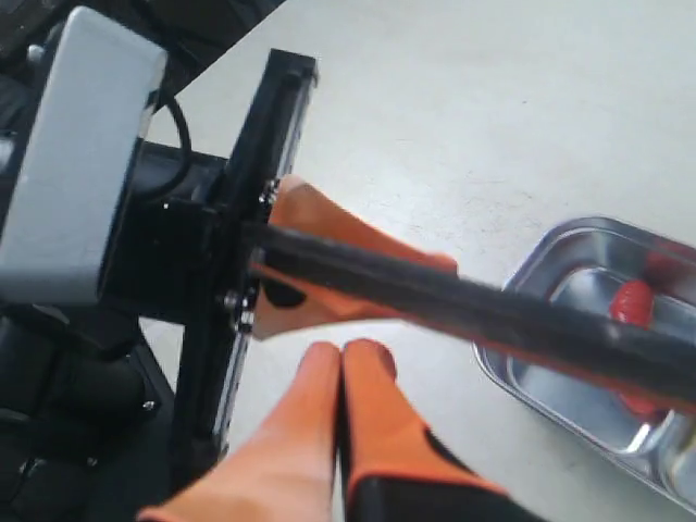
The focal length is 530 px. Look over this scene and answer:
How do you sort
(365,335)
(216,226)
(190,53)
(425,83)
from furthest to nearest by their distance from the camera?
(190,53) → (425,83) → (365,335) → (216,226)

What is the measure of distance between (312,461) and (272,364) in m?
0.46

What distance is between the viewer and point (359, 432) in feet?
0.27

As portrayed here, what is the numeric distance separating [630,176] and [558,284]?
124 mm

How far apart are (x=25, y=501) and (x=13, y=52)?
1.55 meters

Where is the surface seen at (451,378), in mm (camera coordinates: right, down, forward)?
(83, 104, 443)

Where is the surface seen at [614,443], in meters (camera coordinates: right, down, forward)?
(0.181, 0.130, 0.374)

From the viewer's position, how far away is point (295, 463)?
0.235 ft

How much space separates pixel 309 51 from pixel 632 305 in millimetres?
570

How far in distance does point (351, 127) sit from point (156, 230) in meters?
0.50

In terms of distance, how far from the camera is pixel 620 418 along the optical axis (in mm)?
381

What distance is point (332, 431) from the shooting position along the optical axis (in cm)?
8.6

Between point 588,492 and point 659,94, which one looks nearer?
point 588,492

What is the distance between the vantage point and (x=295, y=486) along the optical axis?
0.216ft

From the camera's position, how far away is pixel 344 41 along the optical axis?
75.5cm

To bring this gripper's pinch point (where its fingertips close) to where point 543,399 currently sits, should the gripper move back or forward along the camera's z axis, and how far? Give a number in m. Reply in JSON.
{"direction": "forward", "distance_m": 0.287}

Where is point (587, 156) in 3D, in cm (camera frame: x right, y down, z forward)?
(22.1, -9.0, 50.3)

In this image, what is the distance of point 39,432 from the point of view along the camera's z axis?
465mm

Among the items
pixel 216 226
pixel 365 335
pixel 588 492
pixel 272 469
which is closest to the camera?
pixel 272 469

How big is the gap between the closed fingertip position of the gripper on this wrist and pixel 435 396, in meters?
0.34

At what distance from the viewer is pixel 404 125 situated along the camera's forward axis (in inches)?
24.35

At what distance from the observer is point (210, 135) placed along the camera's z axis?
0.77 metres

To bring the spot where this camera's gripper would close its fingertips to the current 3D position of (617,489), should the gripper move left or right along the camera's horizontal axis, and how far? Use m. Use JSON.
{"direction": "right", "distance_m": 0.176}

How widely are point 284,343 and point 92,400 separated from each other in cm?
17.6

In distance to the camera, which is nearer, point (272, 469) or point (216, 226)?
point (272, 469)

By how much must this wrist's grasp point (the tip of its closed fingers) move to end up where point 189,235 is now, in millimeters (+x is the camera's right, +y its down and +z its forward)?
(-52, -37, 55)

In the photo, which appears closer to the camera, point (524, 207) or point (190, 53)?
point (524, 207)
